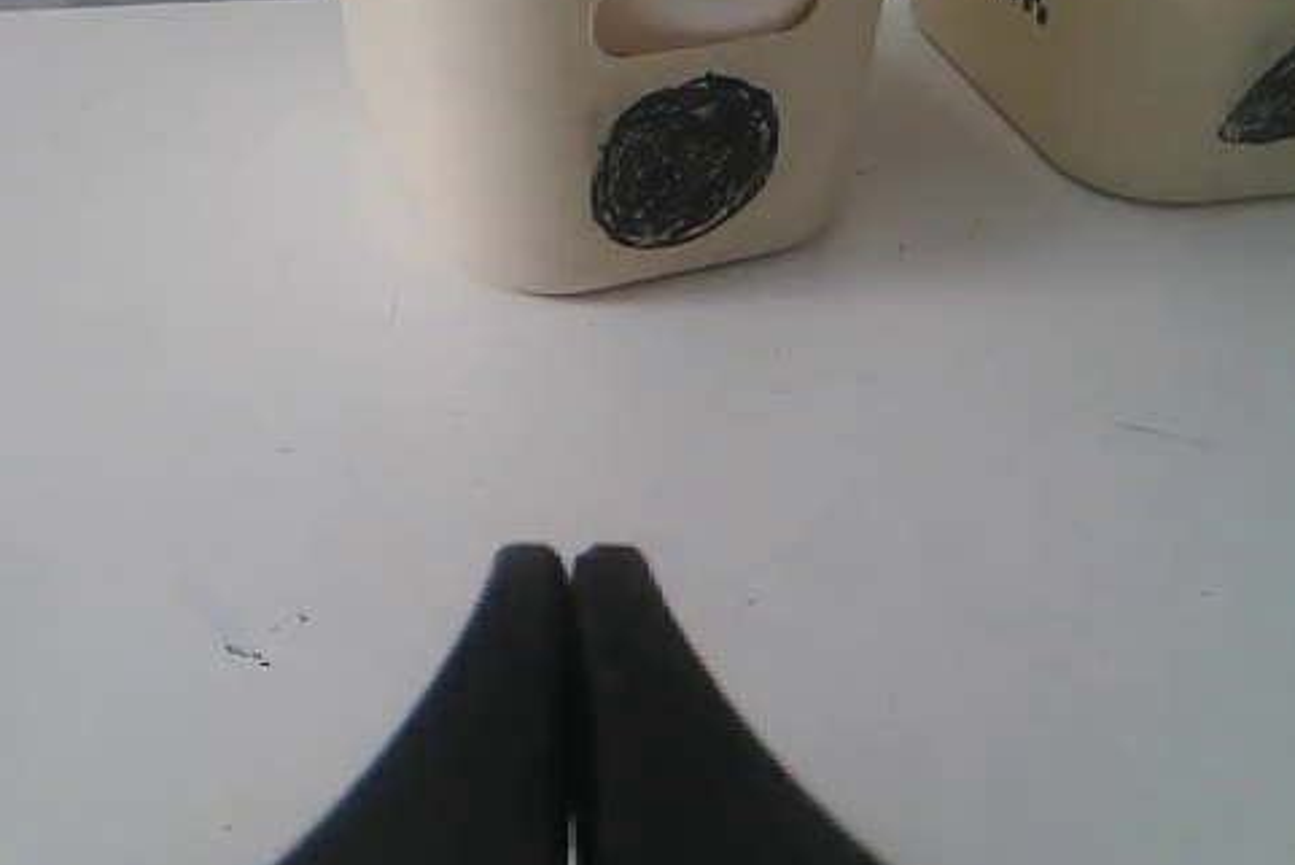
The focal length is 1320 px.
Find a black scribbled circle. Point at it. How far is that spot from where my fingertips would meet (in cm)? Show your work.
Where the fingertips would meet: at (569, 641), depth ≈ 12.0 cm
Black scribbled circle: at (690, 157), depth ≈ 43.9 cm
Ahead = object depth − fingertip depth = 43.9 − 12.0 = 31.9 cm
Right of the fingertips ≈ 4.5 cm
Down from the fingertips ≈ -7.5 cm
Distance = √(ahead² + right² + down²) = √(31.9² + 4.5² + (-7.5)²) = 33.1 cm
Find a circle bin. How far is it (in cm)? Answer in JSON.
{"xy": [569, 165], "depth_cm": 42.8}
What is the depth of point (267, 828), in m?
0.288
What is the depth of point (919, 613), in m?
0.340
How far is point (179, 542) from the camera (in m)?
0.362
